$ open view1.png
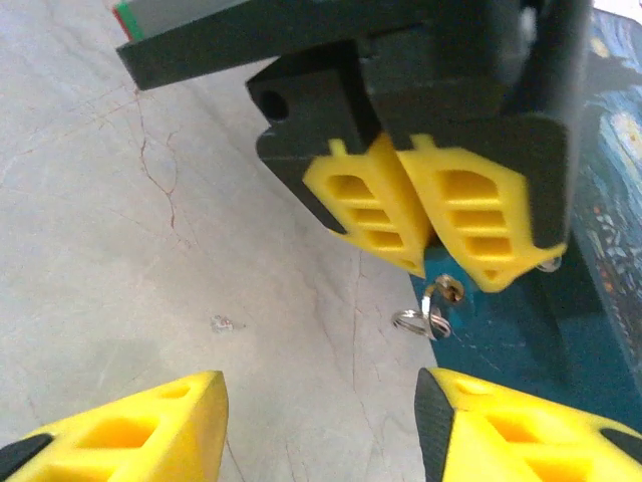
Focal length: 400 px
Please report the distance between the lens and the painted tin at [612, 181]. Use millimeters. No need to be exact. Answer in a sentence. By my estimate, the painted tin at [612, 181] is 129 mm from the camera.
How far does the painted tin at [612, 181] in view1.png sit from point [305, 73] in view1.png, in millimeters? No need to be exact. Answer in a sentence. The actual distance between point [305, 73] in view1.png and the painted tin at [612, 181] in view1.png is close to 119 mm.
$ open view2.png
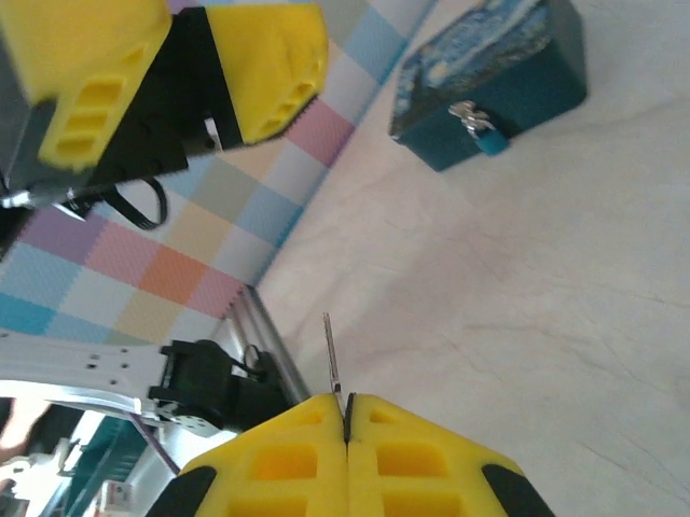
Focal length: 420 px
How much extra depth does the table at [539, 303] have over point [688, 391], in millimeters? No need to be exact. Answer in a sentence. The depth gap between point [688, 391] and the farther table at [539, 303] is 89 mm.
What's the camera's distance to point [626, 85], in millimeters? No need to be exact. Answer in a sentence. In this image, the depth of point [626, 85] is roughly 339 mm.
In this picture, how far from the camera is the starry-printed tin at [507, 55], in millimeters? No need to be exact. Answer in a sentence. The picture puts the starry-printed tin at [507, 55] at a depth of 353 mm.
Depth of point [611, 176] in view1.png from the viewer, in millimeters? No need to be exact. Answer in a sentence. By my estimate, point [611, 176] in view1.png is 130 mm from the camera.
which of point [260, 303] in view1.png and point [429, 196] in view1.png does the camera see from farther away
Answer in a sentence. Depth comparison of point [260, 303] in view1.png and point [429, 196] in view1.png: the farther is point [260, 303] in view1.png.
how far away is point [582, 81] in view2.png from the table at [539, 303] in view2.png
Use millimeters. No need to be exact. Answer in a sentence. distance from the table at [539, 303] in view2.png to point [582, 81] in view2.png is roughly 198 mm
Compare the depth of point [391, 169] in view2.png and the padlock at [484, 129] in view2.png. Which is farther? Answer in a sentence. Of the pair point [391, 169] in view2.png and the padlock at [484, 129] in view2.png, the one farther out is point [391, 169] in view2.png.
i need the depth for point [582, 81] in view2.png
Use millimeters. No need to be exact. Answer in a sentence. From the lens, point [582, 81] in view2.png is about 358 mm away.
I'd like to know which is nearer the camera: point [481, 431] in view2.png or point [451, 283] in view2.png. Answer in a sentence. Of point [451, 283] in view2.png and point [481, 431] in view2.png, the one nearer the lens is point [481, 431] in view2.png.
